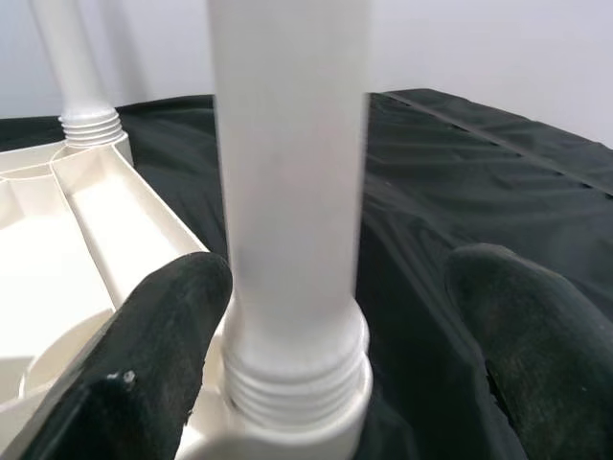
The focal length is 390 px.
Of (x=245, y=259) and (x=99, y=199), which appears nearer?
(x=245, y=259)

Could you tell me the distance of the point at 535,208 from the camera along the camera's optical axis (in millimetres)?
273

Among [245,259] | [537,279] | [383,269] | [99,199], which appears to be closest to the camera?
[537,279]

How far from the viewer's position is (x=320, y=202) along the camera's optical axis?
0.095 metres

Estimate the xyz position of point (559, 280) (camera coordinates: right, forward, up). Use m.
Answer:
(0.049, 0.074, -0.011)

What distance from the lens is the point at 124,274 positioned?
21.6 cm

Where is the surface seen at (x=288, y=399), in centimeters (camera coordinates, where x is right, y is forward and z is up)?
(-0.5, 11.4, -5.2)

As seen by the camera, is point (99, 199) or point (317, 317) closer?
point (317, 317)

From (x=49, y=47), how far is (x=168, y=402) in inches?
14.41

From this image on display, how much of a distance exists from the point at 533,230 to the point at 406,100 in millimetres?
355

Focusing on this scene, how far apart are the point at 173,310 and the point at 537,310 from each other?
0.215 ft

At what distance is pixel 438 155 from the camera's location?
14.12 inches

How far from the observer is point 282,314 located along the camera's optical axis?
11.0 centimetres

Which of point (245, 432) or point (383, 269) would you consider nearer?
point (245, 432)

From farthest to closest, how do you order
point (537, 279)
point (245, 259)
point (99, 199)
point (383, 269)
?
point (99, 199)
point (383, 269)
point (245, 259)
point (537, 279)

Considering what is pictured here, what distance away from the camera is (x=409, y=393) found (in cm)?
15.0

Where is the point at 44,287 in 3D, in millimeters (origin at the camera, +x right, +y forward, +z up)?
(-151, 224, -39)

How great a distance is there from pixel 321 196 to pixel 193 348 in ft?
0.146

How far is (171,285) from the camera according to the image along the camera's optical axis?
75 millimetres

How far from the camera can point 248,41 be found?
8.2cm

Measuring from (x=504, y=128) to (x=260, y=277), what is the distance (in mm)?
425

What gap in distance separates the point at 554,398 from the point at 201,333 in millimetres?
64

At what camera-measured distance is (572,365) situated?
60 mm
